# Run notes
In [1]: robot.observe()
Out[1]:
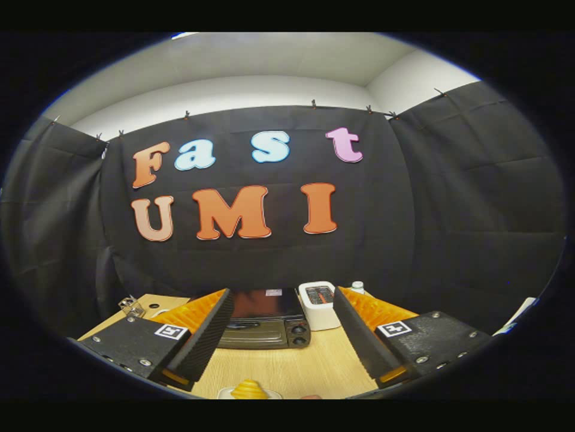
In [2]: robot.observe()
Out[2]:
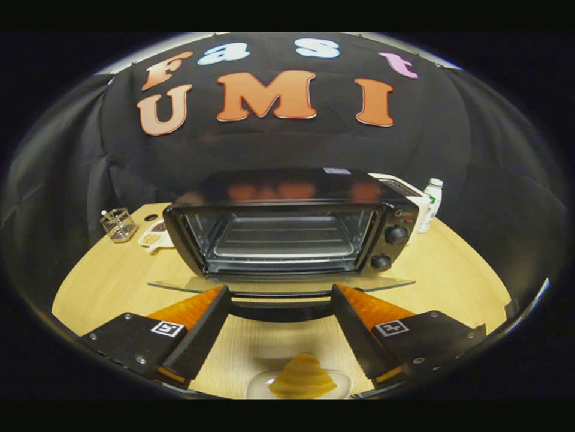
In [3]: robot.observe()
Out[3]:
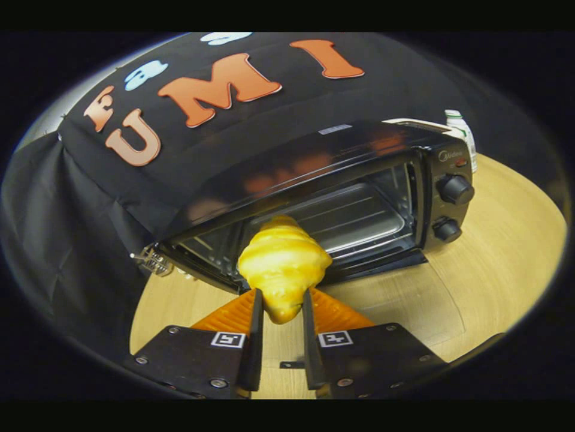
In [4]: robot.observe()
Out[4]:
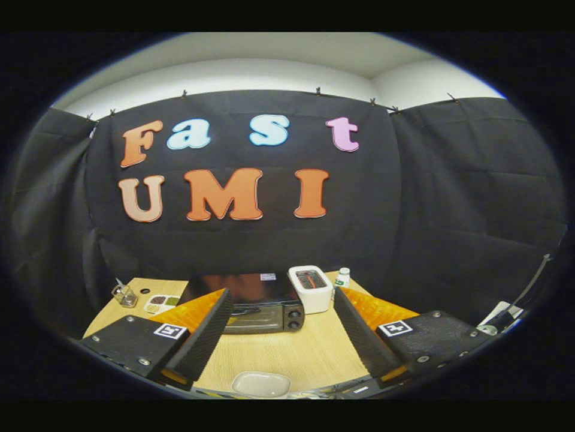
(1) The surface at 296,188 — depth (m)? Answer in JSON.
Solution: {"result_m": 0.865}
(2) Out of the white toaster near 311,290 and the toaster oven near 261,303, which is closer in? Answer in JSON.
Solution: {"result": "toaster oven"}
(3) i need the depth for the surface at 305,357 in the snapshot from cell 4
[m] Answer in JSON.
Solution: {"result_m": 0.346}
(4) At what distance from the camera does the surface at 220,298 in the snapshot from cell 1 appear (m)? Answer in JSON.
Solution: {"result_m": 0.117}
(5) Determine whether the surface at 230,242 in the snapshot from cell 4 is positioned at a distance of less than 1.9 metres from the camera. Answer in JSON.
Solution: {"result": true}
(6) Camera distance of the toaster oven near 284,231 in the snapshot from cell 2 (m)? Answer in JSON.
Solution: {"result_m": 0.360}
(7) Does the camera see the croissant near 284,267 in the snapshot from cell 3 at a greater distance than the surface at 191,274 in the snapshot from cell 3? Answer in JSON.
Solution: {"result": false}
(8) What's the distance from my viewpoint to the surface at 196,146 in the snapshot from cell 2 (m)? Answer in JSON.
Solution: {"result_m": 0.673}
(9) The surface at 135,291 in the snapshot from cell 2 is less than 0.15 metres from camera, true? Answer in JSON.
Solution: {"result": false}
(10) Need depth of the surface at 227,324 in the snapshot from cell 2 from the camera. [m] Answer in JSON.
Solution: {"result_m": 0.206}
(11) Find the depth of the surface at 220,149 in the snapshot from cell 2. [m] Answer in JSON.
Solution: {"result_m": 0.692}
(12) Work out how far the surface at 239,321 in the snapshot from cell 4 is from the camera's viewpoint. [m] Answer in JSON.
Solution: {"result_m": 0.430}
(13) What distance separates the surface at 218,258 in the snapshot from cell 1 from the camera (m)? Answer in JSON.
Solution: {"result_m": 0.864}
